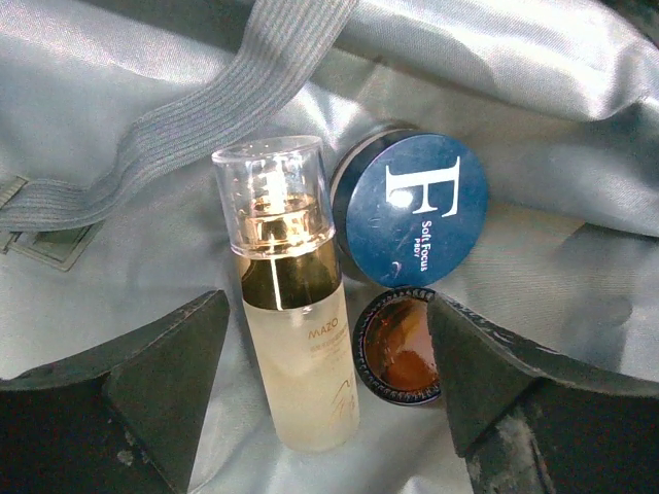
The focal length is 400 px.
From this camera angle, which side of the blue lid should you search to find the bottle at pixel (x=271, y=179): left or right?
A. left B. right
Answer: A
Would it be false to say the bottle at pixel (x=271, y=179) is to the right of the blue lid from the camera's view?
A. yes B. no
Answer: A
